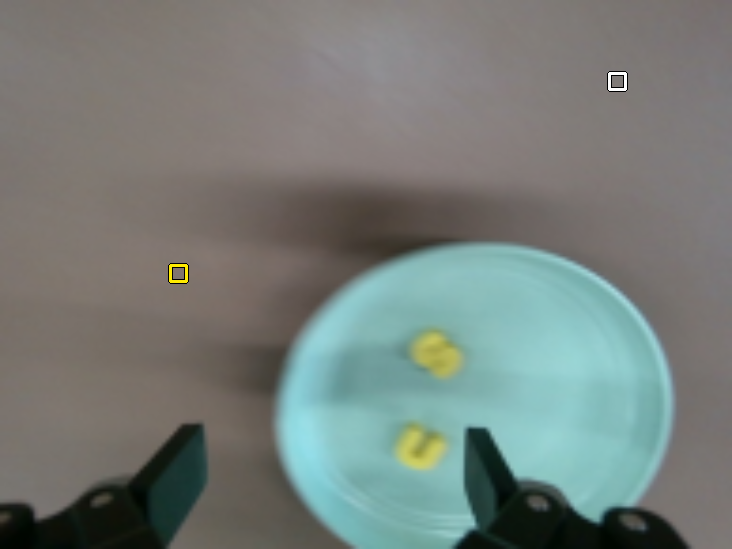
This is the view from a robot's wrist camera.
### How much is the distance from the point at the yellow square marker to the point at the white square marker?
232 millimetres.

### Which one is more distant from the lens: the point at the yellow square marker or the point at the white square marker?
The point at the yellow square marker.

